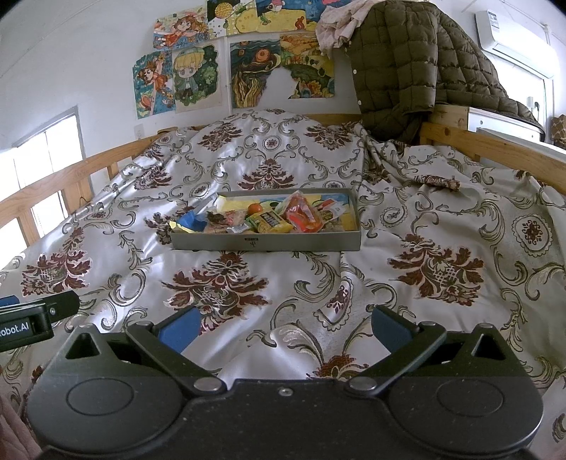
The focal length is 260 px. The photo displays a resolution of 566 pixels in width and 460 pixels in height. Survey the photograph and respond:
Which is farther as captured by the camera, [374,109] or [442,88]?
[374,109]

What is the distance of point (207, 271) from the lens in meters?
0.42

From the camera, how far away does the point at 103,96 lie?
1.11 metres

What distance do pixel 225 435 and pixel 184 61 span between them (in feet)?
5.01

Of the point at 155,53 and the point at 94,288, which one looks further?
the point at 155,53

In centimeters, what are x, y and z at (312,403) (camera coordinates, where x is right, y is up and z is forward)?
(0.6, -3.4, 4.9)

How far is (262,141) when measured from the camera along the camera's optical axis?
2.815 ft

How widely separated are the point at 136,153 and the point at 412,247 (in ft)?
3.52

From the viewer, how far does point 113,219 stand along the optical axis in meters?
0.49

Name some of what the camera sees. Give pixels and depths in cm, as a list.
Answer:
- shiny floral bedspread (226, 283): 40.3 cm
- yellow packet (271, 222): 48.1 cm
- green quilted jacket (406, 71): 68.0 cm
- shallow grey tray (265, 243): 44.9 cm
- orange-red packet (303, 212): 46.5 cm

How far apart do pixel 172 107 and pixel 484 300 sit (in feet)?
4.93

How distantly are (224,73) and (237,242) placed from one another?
1115 millimetres

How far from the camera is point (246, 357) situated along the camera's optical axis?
0.25 m

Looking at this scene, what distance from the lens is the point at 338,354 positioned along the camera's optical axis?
0.858 ft

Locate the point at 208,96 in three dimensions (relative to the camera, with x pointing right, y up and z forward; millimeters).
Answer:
(-400, 763, 1177)

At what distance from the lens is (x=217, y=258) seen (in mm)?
461

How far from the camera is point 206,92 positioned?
45.87 inches

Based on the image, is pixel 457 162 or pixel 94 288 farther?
pixel 457 162
